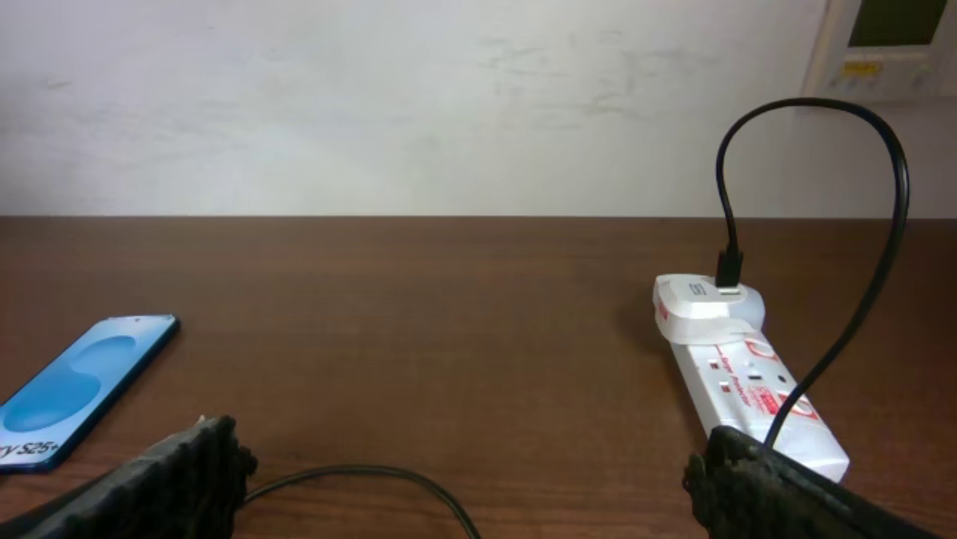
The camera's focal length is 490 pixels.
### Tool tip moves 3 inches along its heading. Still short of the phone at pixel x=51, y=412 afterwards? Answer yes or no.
yes

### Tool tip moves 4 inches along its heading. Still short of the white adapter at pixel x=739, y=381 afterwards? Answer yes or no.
yes

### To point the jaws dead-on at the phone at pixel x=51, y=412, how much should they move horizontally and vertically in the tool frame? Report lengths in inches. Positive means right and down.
[-11.5, 6.2]

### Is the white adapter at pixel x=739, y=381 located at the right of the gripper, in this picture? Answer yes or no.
yes

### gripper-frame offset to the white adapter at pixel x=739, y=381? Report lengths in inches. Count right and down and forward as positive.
[6.8, 5.0, 7.3]

